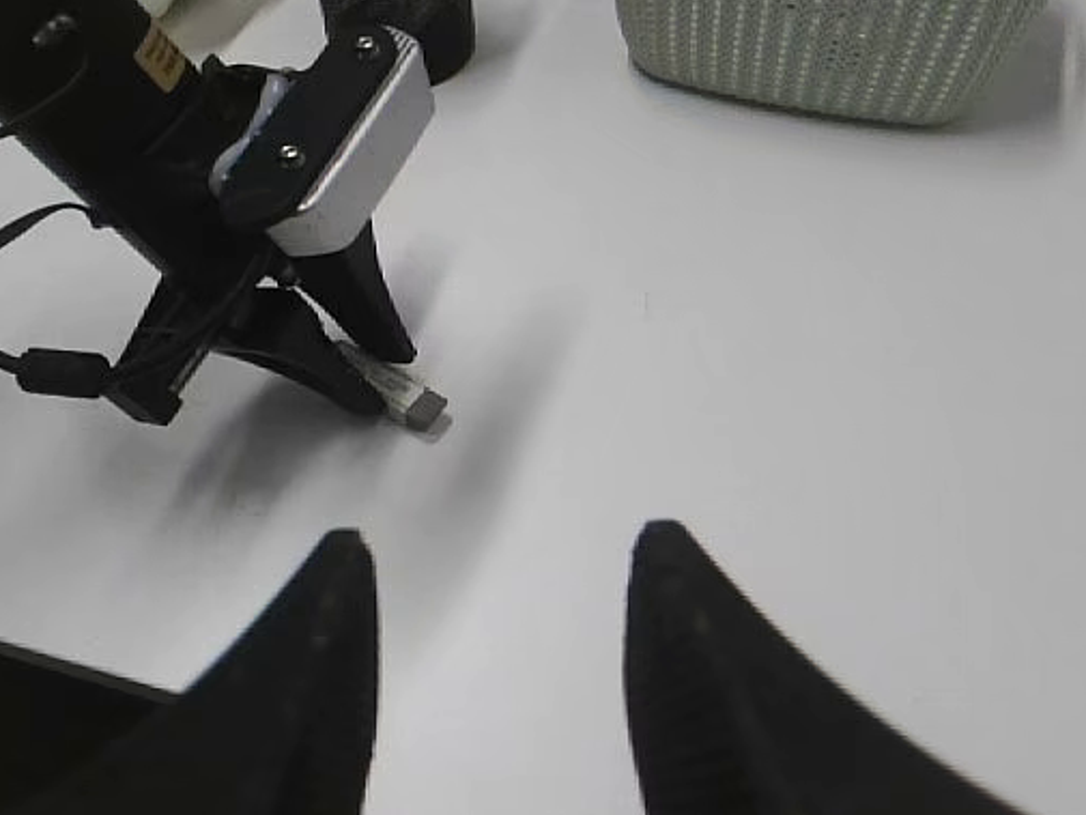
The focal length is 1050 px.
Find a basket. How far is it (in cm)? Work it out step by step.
Pixel: (852, 16)
Opposite edges: (620, 19), (1031, 19)
Apparent span = 1031 − 620 = 411 px
Physical span ≈ 17.0 cm
Depth = focal length × physical span / apparent span = 1050 × 17.0 / 411 = 43.4 cm
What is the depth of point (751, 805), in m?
0.072
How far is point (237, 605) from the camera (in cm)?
35.1
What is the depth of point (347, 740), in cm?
10.2
